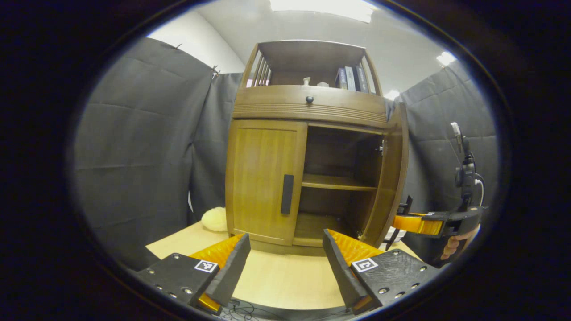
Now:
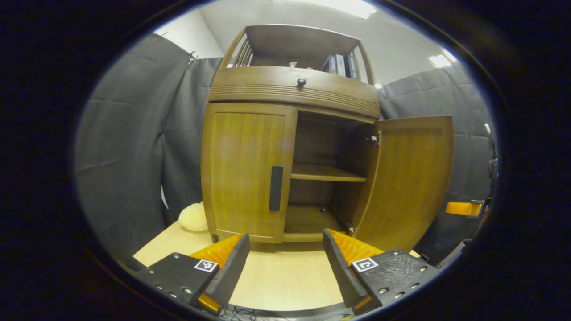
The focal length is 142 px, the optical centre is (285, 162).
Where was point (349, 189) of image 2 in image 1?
[361, 199]
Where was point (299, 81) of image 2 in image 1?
[307, 99]
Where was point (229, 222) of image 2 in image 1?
[245, 224]
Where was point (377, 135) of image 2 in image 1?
[382, 145]
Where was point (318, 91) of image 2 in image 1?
[325, 107]
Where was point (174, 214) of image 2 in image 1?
[197, 215]
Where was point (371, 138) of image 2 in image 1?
[379, 149]
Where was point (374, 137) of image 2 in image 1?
[381, 147]
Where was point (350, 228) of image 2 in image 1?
[359, 236]
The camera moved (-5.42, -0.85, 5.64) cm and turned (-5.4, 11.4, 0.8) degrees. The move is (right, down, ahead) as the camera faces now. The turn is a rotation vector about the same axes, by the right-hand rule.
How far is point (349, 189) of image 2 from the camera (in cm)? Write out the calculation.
Same point in image 1: (361, 199)
Lens distortion: too large to triangulate
Depth ≈ 55.8 cm
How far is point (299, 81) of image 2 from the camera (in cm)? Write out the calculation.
Same point in image 1: (307, 99)
Lens distortion: too large to triangulate
Depth ≈ 35.9 cm
